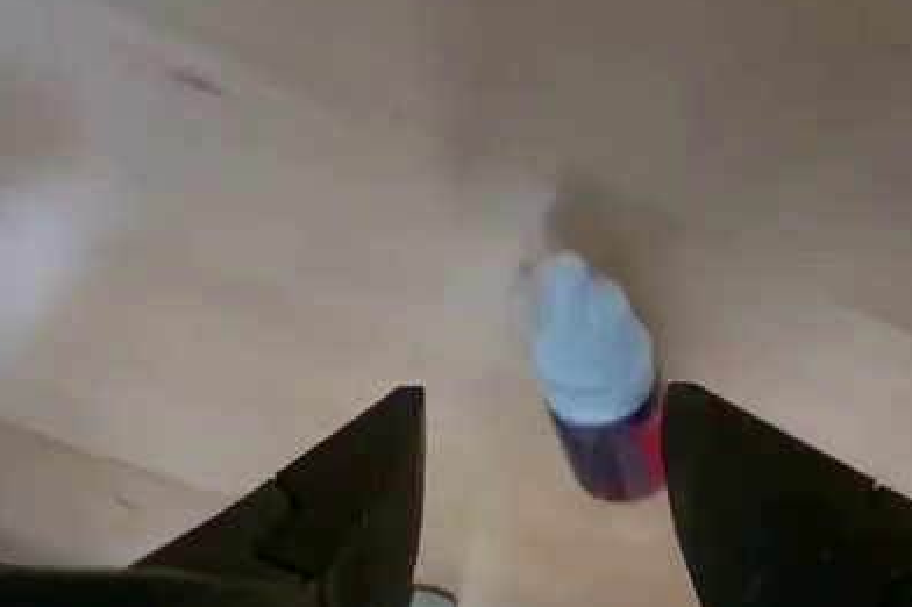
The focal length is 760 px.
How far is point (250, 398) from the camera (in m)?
0.17
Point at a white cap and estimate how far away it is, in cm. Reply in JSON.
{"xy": [592, 338], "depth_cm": 11.3}
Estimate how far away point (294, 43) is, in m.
0.10
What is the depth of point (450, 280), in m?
0.13
